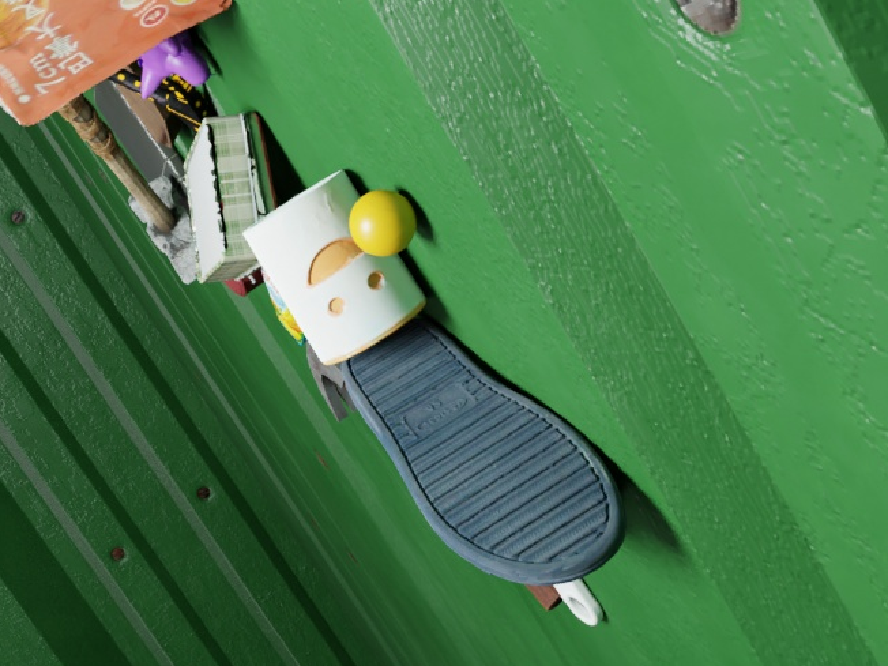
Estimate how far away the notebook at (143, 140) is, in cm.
140.0
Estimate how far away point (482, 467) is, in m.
0.752
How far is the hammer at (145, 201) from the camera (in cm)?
119.0
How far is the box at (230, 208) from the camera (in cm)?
102.3
